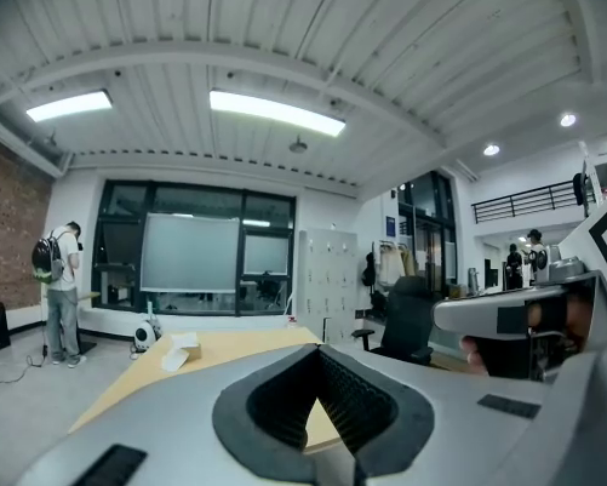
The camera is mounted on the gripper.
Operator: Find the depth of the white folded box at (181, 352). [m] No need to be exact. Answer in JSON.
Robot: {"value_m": 0.7}
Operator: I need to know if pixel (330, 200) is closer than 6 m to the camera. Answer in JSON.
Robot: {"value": true}
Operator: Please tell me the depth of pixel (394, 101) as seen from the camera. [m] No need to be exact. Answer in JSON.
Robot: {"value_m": 1.5}
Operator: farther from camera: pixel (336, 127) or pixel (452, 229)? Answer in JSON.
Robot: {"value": "pixel (452, 229)"}
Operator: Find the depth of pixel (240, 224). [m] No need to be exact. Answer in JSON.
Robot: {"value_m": 3.1}
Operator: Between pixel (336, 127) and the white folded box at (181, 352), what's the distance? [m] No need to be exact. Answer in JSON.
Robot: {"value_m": 2.0}
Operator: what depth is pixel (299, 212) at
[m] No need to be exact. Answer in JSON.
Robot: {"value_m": 3.2}
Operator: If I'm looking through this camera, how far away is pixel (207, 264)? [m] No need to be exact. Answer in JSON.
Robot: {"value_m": 2.9}
